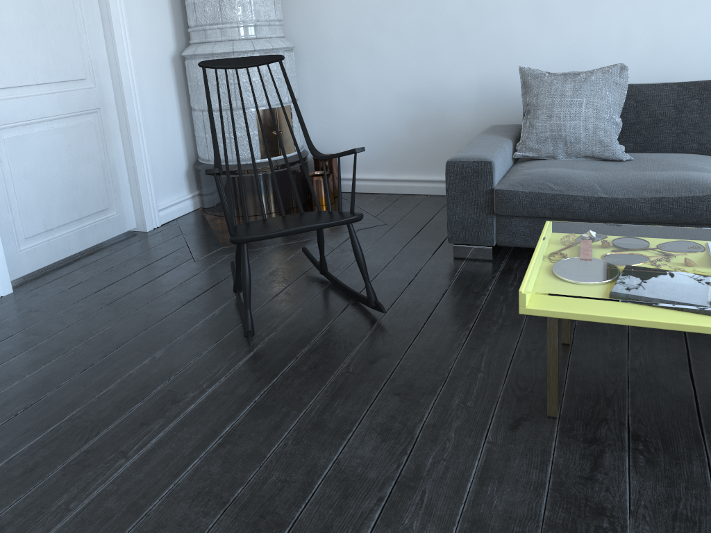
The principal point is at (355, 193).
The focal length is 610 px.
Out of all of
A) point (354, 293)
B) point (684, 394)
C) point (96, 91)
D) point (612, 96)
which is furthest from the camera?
point (96, 91)

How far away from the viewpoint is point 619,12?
338cm

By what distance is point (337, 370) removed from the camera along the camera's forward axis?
78.8 inches

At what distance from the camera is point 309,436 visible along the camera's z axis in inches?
66.0

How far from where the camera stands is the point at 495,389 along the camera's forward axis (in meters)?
1.83

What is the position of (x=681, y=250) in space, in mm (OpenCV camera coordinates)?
(5422, 941, 10169)

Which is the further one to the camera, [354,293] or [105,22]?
[105,22]

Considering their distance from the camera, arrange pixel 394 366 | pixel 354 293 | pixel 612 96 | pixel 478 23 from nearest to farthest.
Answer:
pixel 394 366 → pixel 354 293 → pixel 612 96 → pixel 478 23

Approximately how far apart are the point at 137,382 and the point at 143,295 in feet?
2.53

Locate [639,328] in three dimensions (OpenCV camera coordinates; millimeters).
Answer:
(985, 468, 2119)

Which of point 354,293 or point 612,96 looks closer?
point 354,293

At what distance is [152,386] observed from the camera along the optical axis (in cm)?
199

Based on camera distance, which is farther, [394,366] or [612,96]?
[612,96]

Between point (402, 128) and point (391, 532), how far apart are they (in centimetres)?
297

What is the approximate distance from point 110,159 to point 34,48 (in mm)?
737

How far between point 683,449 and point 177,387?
1460mm

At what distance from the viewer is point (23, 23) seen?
9.87 ft

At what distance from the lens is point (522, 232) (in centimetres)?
273

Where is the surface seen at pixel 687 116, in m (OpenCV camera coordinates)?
(1.63, -0.38, 3.01)

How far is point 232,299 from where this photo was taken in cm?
263

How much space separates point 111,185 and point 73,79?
64 centimetres

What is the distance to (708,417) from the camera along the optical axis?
64.1 inches

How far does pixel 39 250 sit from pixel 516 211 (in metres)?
2.37
